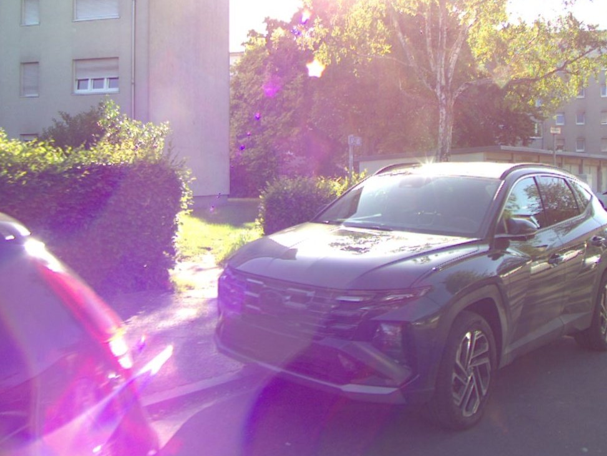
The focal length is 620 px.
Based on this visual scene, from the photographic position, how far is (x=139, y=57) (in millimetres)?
21282

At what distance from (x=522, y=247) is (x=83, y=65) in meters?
20.6

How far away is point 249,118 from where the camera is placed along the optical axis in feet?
152

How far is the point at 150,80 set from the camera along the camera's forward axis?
842 inches

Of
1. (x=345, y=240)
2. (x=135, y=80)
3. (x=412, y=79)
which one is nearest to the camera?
(x=345, y=240)

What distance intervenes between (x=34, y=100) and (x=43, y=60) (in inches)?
58.5

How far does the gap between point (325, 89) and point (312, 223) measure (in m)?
28.0

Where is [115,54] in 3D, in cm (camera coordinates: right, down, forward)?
(-679, -605, 2145)

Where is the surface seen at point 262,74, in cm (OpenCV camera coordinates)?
(-279, -998, 4125)

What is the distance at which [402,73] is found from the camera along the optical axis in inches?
1155

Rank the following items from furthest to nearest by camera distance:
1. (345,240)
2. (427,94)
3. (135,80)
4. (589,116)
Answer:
(589,116) > (427,94) > (135,80) > (345,240)

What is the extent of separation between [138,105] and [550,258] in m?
18.7

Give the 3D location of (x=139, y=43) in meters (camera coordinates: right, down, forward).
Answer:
(-5.86, -6.33, 21.23)

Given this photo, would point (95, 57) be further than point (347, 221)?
Yes

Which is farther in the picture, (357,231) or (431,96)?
(431,96)

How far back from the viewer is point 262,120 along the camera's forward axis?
133 feet

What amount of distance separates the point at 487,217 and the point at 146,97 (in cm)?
1867

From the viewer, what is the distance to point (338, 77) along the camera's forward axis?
1265 inches

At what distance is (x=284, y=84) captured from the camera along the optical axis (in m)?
42.9

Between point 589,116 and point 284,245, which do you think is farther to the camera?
point 589,116

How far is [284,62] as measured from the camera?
143ft

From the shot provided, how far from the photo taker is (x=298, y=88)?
4636cm

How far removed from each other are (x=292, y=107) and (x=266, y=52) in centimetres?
450
